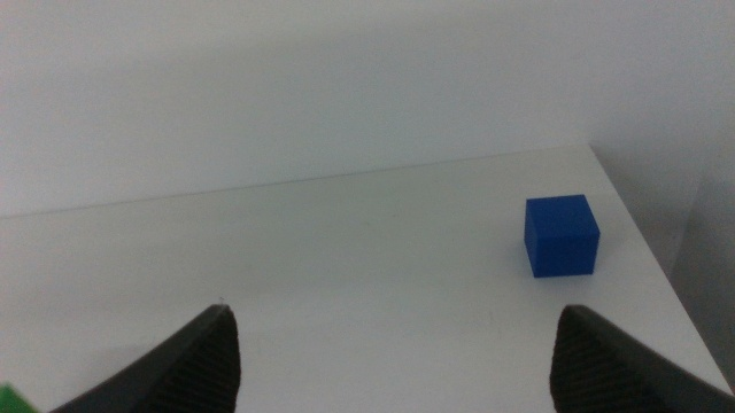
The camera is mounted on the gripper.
(1) Distance from the end of the fingers to the blue cube, please. Measure in cm. Tell me briefly.
Solution: It measures 35.6 cm.
